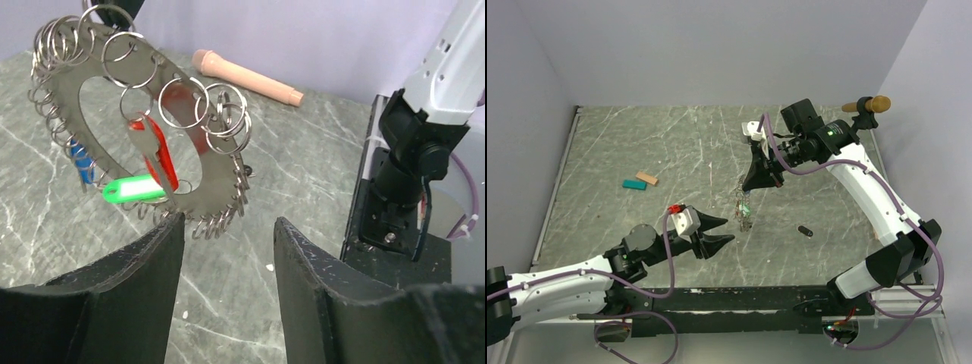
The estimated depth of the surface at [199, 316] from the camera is 33 centimetres.
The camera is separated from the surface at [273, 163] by 50 centimetres.
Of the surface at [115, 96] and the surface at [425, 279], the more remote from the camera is the surface at [115, 96].
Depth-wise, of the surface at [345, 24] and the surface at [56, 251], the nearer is the surface at [56, 251].
